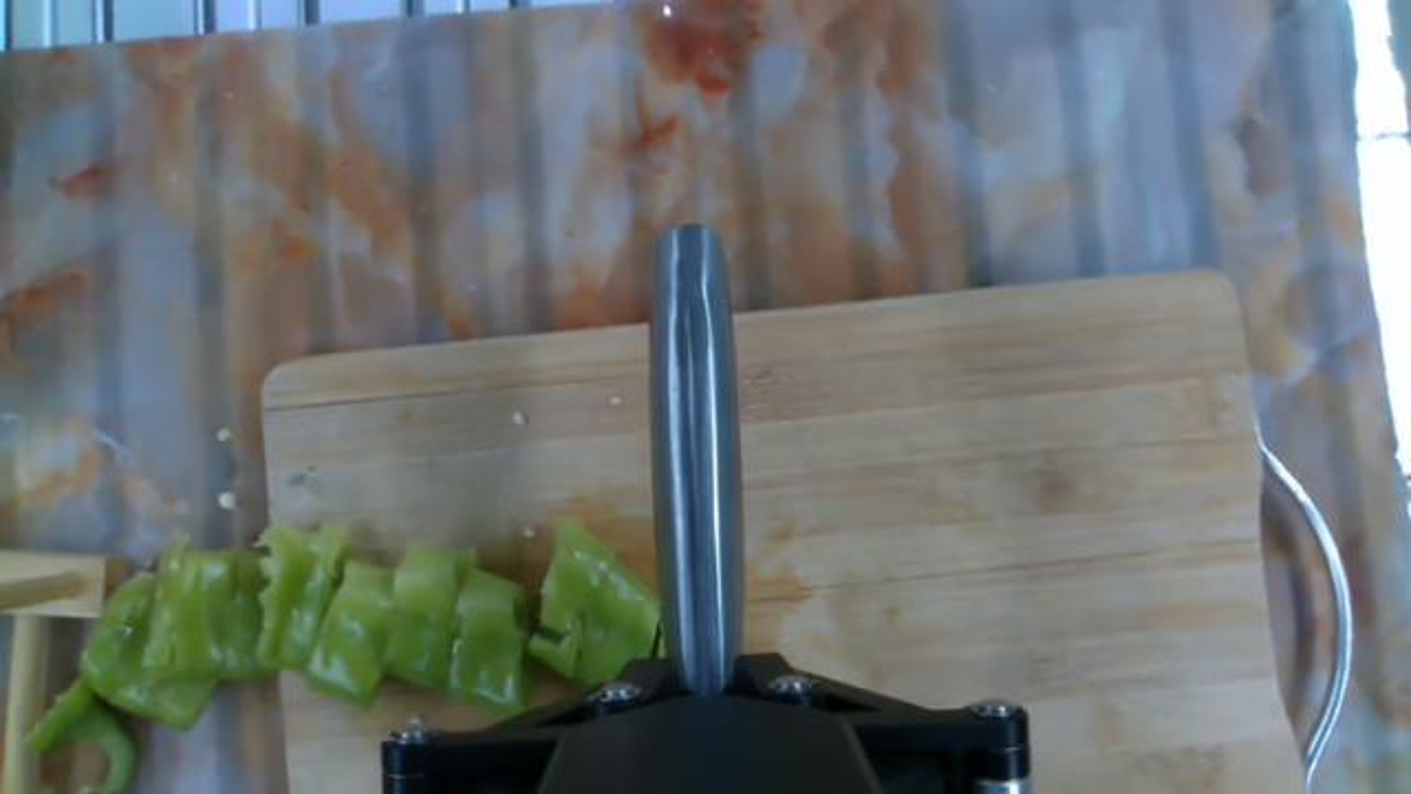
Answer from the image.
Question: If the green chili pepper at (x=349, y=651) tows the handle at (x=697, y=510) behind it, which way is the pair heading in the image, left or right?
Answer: Left.

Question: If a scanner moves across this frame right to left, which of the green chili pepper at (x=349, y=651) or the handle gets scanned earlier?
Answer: The handle.

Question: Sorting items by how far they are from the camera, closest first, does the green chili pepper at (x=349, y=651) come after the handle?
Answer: Yes.

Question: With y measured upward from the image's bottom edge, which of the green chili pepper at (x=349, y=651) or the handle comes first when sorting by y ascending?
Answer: The green chili pepper.

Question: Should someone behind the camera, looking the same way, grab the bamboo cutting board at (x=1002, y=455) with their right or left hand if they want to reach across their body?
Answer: Left.

